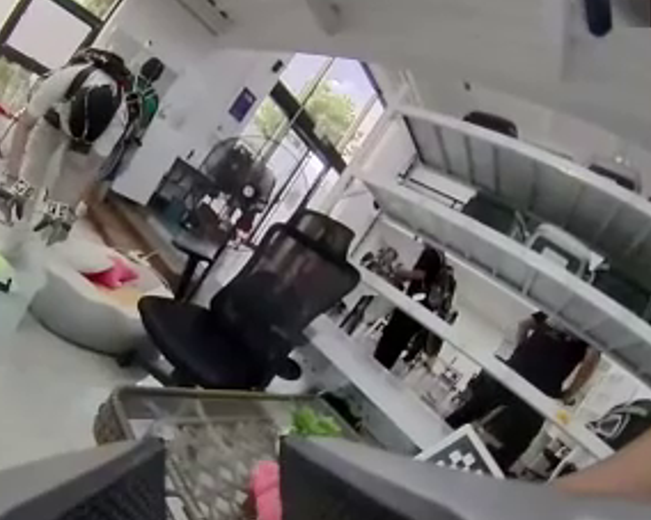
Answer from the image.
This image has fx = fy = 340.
Measured in 3D, the distance from point (257, 363) to point (168, 282) is 149cm.
Measured from the camera, the farther of point (200, 218) and point (33, 301) is point (200, 218).
Point (212, 214) sits 448cm from the camera.
